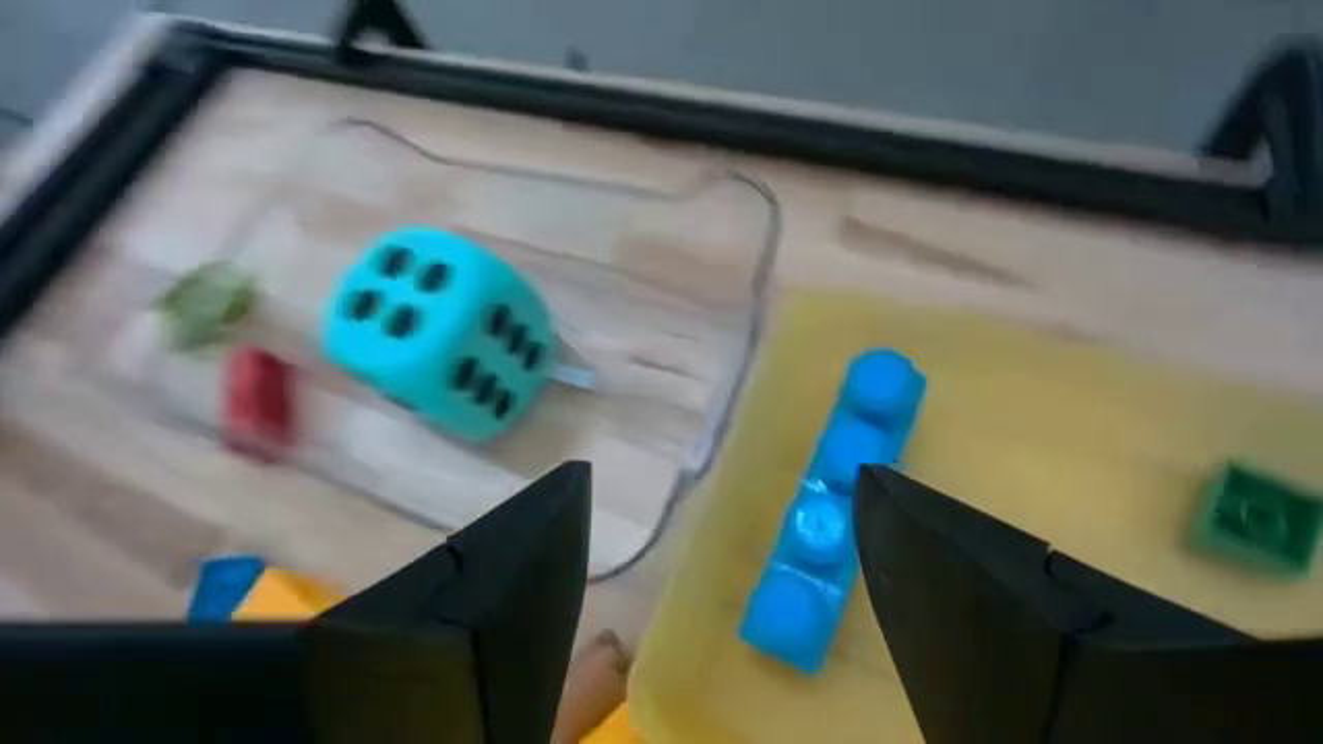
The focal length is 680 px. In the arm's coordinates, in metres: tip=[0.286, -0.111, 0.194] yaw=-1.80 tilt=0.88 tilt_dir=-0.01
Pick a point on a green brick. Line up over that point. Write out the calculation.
Green brick: at (1255, 507)
Going straight down, the gripper lands at: (798, 620)
Offset right in the picture ≈ 0.169 m
Offset up in the picture ≈ 0.038 m
Picture right, in the arm's axes = (cos(yaw), sin(yaw)) = (cos(-1.80), sin(-1.80)) = (-0.227, -0.974)
Picture up, in the arm's axes = (-sin(yaw), cos(yaw)) = (0.974, -0.227)
Move = offset right × picture right + offset up × picture up = 0.169 × (-0.227, -0.974) + 0.038 × (0.974, -0.227) = (-0.001, -0.173) m
New position = tip + move = (0.286, -0.111) + (-0.001, -0.173) = (0.285, -0.284) m
Length of the move = √((-0.001)² + (-0.173)²) = 0.173 m
Lined up before the move (within 0.02 m)? 0.173 ≥ 0.02, so no
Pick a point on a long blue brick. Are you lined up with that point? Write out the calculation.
Long blue brick: at (829, 515)
Going straight down, the gripper lands at: (798, 620)
Offset right in the picture ≈ 0.015 m
Offset up in the picture ≈ 0.035 m
Picture right, in the arm's axes = (cos(yaw), sin(yaw)) = (cos(-1.80), sin(-1.80)) = (-0.227, -0.974)
Picture up, in the arm's axes = (-sin(yaw), cos(yaw)) = (0.974, -0.227)
Move = offset right × picture right + offset up × picture up = 0.015 × (-0.227, -0.974) + 0.035 × (0.974, -0.227) = (0.031, -0.023) m
New position = tip + move = (0.286, -0.111) + (0.031, -0.023) = (0.317, -0.134) m
Length of the move = √(0.031² + (-0.023)²) = 0.039 m
Lined up (within 0.02 m)? 0.039 ≥ 0.02, so no
